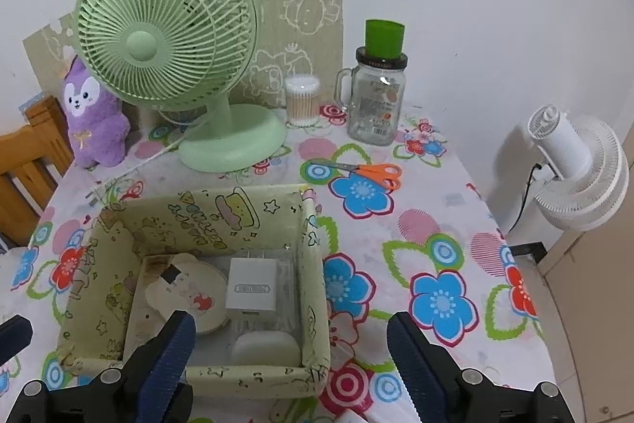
distance camera the round cream bear-shaped case
Measure in centimeters.
=> 26.2 cm
Depth to the yellow cartoon-print box, please. Measure in centimeters.
=> 15.4 cm
For a two-finger grasp, how wide is the white charger in centimeters?
=> 3.8 cm
Estimate the real-world distance between the green desk fan at (178, 52) and the purple plush at (92, 120). Measure in centimeters.
=> 26.8 cm
Which is closer to the camera if you compare the cotton-swab tub and the green desk fan?
=> the green desk fan
